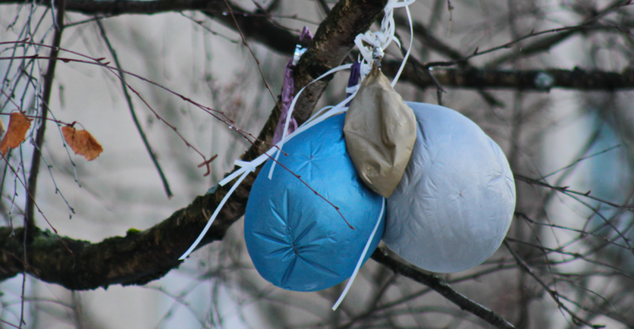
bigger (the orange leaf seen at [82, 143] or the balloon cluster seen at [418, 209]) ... The balloon cluster.
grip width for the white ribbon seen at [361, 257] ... 0.006 m.
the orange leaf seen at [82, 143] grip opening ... 0.030 m.
